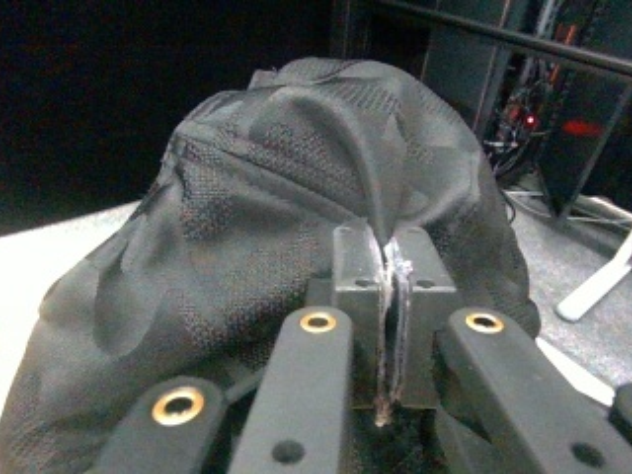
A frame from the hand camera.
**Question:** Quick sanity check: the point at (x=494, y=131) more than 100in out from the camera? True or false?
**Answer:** False.

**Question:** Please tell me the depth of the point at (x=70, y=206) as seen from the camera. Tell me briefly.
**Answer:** Approximately 43in.

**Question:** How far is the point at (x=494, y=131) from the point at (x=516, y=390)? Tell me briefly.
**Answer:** About 73in, straight-line.

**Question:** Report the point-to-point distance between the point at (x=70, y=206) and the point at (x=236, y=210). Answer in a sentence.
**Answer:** It's about 45in.

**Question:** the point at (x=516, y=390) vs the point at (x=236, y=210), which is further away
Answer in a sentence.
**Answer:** It would be the point at (x=236, y=210).

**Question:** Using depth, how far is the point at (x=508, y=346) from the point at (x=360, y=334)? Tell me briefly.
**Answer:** Estimated: 1in.

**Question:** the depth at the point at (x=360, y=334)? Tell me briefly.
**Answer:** Around 3in.

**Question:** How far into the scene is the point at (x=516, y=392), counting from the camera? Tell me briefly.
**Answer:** About 2in.

